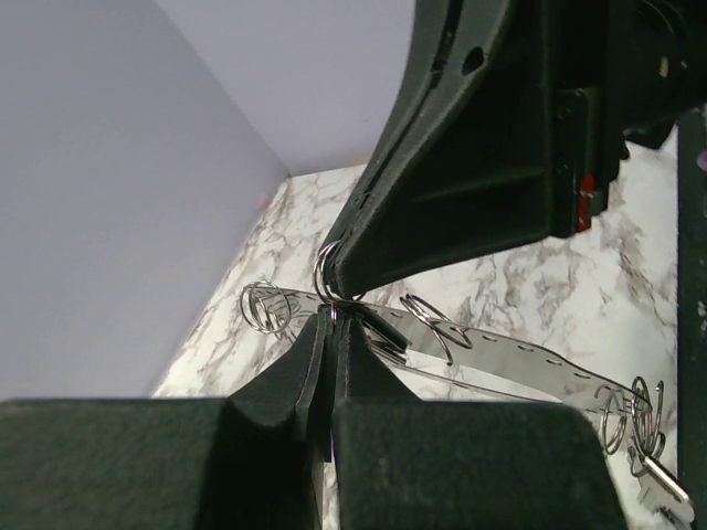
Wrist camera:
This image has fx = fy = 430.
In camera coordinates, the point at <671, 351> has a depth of 385 mm.
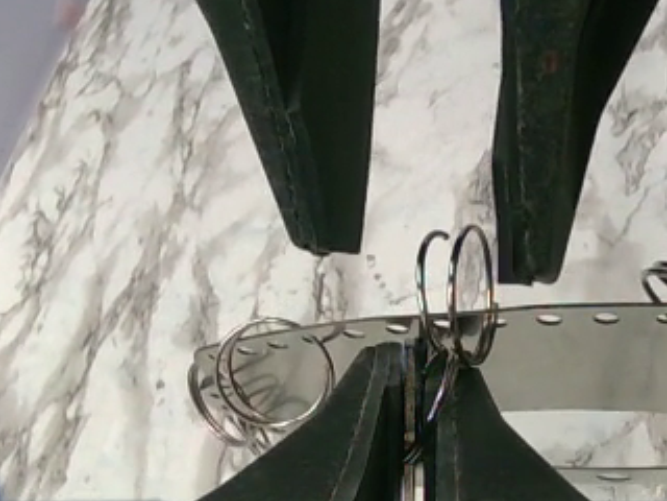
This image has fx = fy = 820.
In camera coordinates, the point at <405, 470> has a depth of 125 mm.
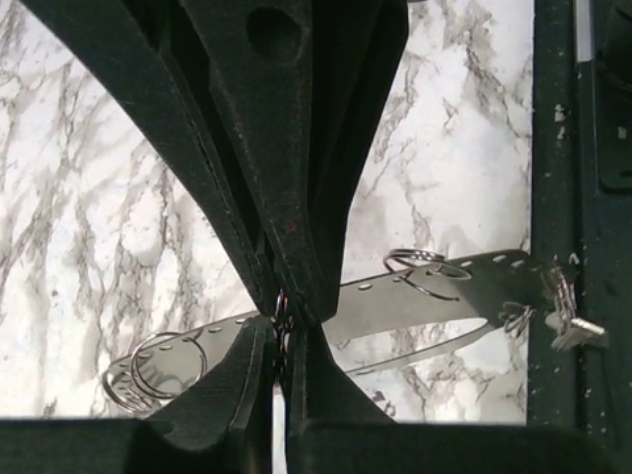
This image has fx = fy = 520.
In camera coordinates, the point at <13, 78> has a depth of 658 mm.
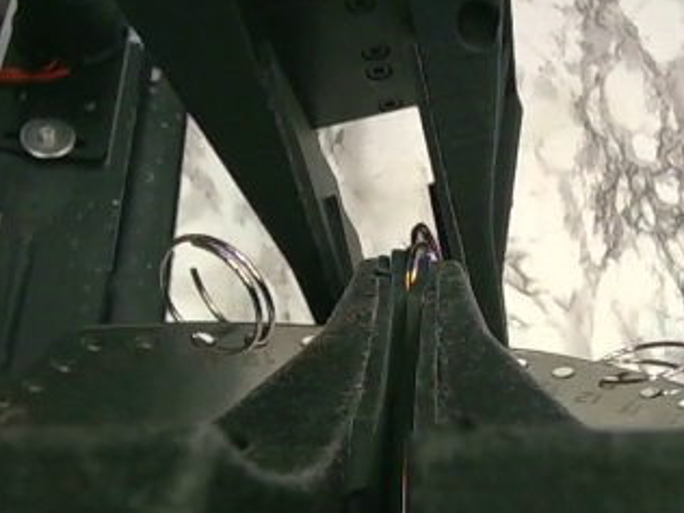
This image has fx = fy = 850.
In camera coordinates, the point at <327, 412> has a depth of 84 mm.
